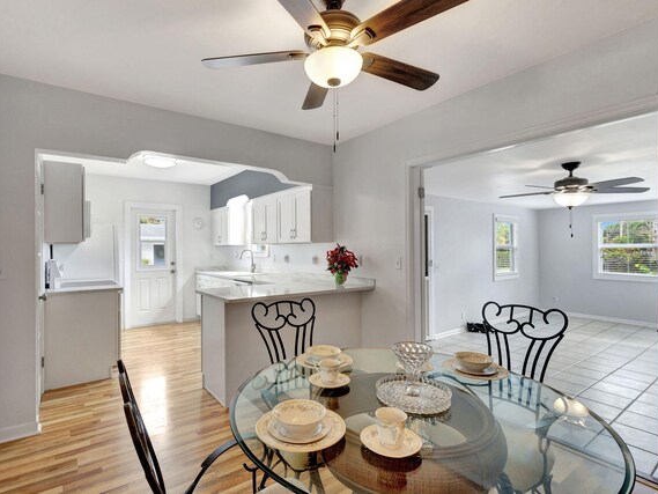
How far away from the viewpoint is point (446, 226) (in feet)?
19.6

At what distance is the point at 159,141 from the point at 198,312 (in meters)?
4.14

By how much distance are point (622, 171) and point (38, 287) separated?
654cm

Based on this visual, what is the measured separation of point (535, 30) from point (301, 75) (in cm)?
141

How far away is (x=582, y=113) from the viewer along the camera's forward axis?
212 centimetres

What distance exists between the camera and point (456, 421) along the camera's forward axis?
49.0 inches

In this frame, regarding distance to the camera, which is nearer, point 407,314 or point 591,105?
point 591,105

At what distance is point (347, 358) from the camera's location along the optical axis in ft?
5.81

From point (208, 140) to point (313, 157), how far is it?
121 centimetres

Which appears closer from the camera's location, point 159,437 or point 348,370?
point 348,370

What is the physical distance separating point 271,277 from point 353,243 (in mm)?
1679

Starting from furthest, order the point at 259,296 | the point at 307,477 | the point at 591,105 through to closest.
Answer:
the point at 259,296 → the point at 591,105 → the point at 307,477

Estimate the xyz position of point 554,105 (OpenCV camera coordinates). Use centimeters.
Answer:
(143, -90, 224)

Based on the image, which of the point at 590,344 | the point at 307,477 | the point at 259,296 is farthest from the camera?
the point at 590,344

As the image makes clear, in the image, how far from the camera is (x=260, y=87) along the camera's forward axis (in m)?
2.52

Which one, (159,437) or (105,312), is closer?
(159,437)

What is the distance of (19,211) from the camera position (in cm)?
228

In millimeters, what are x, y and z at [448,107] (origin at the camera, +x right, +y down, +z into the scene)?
(968, -1145, 2840)

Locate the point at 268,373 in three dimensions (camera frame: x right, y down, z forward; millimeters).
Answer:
(-313, 649, 1739)

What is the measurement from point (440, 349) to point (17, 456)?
458cm

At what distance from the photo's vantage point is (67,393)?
2.98m

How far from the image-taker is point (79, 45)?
196cm

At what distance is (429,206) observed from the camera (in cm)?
572
